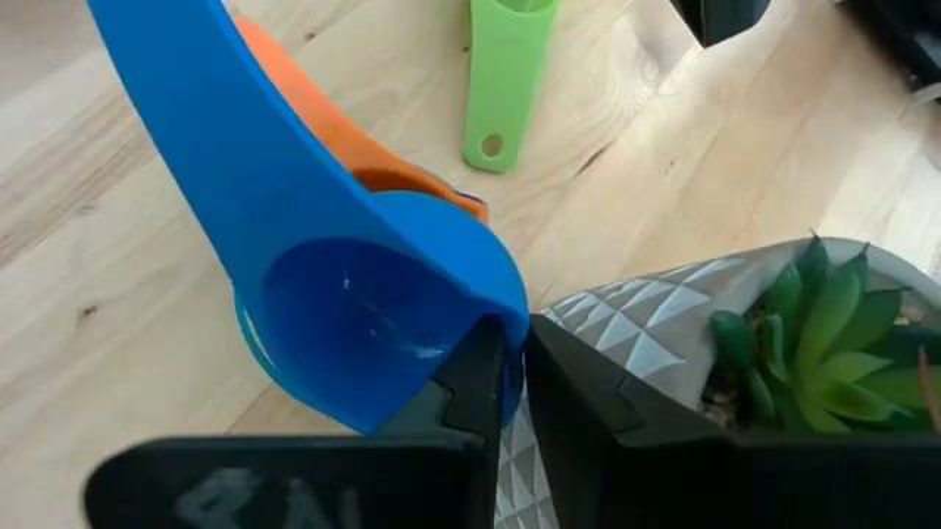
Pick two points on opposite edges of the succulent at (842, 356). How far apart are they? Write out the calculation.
Real size ~ 3.5 cm
Endpoints: (757, 422), (899, 314)
Size in the image = sqrt((899 - 757)**2 + (422 - 314)**2) = 178 px
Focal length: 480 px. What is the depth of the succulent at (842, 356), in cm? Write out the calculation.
Depth = focal length * real size / size in the image = 480 * 3.5 / 178 = 9.4 cm
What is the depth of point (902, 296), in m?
0.100
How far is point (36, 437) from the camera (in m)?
0.154
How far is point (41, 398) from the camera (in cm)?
15.7
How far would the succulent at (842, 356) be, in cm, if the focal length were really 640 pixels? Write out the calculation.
Depth = focal length * real size / size in the image = 640 * 3.5 / 178 = 12.6 cm
